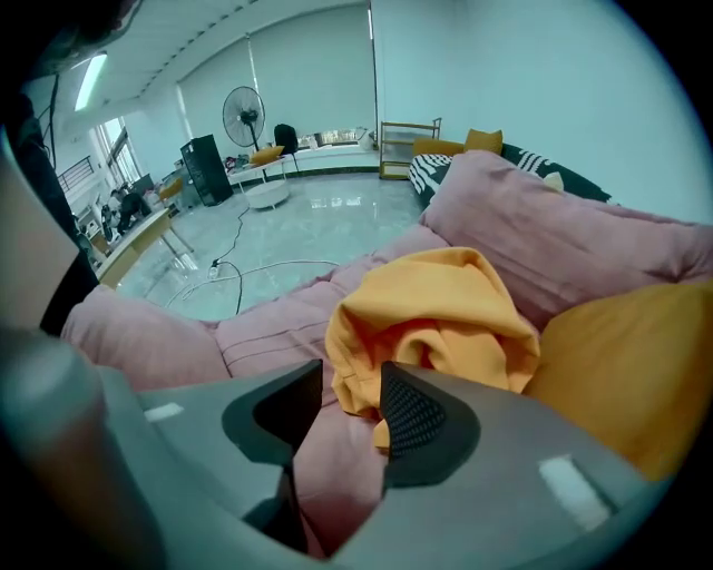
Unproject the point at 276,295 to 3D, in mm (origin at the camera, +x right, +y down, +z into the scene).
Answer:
(-418, 71, 848)

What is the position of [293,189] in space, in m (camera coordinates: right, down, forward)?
(-0.786, -1.178, 1.918)

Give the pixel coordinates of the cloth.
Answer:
(446, 318)

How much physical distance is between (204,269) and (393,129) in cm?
250.7

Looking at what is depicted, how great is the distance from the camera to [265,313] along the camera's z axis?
24.5 centimetres

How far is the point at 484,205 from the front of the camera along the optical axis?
0.203 meters

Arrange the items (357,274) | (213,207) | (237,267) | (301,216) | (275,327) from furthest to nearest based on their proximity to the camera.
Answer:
(213,207), (301,216), (237,267), (357,274), (275,327)

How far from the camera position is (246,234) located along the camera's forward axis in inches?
51.13

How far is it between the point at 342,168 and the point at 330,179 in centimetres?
33.6

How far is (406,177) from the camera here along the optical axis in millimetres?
1803

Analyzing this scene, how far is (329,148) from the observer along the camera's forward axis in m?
1.985

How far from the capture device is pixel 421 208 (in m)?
1.357

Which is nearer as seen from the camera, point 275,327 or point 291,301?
point 275,327

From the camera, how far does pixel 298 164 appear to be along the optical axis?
217.7 centimetres

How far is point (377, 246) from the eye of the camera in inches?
41.18

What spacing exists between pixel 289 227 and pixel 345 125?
1.880 metres

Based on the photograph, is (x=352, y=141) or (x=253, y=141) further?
(x=352, y=141)

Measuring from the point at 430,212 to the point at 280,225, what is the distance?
1.333m
